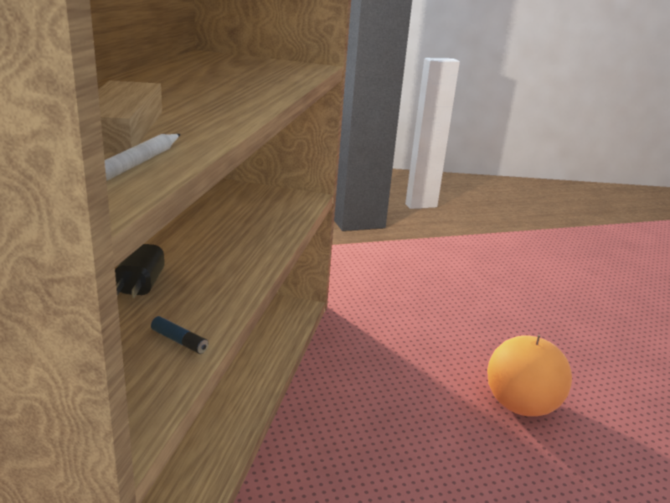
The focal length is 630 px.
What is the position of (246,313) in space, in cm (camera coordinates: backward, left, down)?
(-46.2, 6.5, 4.6)

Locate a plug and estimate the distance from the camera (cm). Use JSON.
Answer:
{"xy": [140, 270], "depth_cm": 46.3}

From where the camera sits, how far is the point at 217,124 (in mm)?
409

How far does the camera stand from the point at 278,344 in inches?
26.23

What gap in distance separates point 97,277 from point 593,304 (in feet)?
2.364

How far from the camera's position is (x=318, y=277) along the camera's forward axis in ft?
2.423

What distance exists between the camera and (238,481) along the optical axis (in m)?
0.497

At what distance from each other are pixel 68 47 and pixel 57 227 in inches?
2.66

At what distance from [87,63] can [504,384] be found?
48.1 cm

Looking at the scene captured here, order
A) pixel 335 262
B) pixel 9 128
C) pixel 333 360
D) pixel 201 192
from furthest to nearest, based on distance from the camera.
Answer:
1. pixel 335 262
2. pixel 333 360
3. pixel 201 192
4. pixel 9 128

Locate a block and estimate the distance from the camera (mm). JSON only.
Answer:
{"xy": [127, 112], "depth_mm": 347}

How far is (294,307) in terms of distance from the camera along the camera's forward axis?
29.00 inches

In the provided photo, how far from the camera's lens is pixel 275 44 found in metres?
0.637

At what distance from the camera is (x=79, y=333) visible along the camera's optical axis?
25.6cm

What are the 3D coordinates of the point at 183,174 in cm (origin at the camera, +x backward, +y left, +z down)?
(-32.1, 7.7, -3.9)

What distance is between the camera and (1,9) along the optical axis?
205 mm

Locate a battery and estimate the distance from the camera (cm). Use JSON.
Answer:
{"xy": [179, 334], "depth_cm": 41.6}

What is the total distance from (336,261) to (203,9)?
37.7cm

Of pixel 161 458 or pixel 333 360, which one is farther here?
pixel 333 360
